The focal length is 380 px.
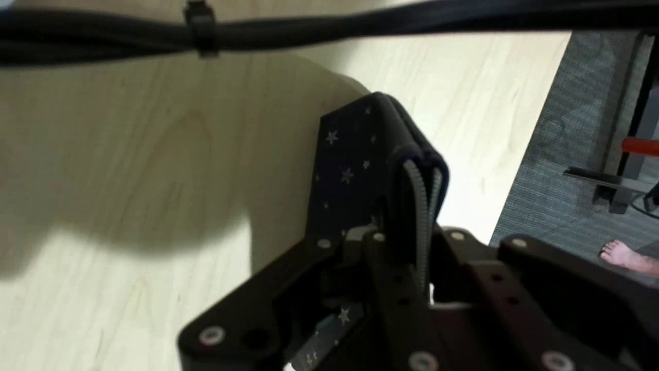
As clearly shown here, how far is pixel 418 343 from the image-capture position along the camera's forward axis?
0.073 metres

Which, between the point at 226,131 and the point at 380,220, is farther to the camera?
the point at 226,131

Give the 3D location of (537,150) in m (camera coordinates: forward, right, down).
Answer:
(1.264, 0.689, -0.122)

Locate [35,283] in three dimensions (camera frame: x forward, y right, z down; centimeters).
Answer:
(21.1, -16.5, 5.4)

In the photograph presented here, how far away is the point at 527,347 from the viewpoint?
0.239 feet

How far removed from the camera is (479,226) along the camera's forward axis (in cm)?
29.1

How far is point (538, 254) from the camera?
116mm

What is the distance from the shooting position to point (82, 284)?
0.716 feet

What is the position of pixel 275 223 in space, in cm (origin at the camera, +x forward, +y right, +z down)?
(24.4, -3.7, 2.3)

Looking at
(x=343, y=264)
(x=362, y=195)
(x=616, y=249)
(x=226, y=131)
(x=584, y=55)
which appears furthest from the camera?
(x=616, y=249)

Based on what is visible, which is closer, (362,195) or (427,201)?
(427,201)

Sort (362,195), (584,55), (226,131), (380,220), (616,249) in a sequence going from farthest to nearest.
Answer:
1. (616,249)
2. (584,55)
3. (226,131)
4. (362,195)
5. (380,220)

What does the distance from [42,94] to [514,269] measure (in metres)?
0.232

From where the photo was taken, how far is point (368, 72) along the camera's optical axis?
0.244 metres

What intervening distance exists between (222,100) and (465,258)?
0.542ft

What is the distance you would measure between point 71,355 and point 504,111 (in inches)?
12.83

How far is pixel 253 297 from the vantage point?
0.097m

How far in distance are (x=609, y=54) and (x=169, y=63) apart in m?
1.528

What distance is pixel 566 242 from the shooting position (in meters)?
1.385

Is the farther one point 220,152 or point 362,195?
point 220,152

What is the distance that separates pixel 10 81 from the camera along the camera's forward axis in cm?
19.0

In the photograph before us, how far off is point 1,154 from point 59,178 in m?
0.028

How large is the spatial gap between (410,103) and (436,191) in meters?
0.138
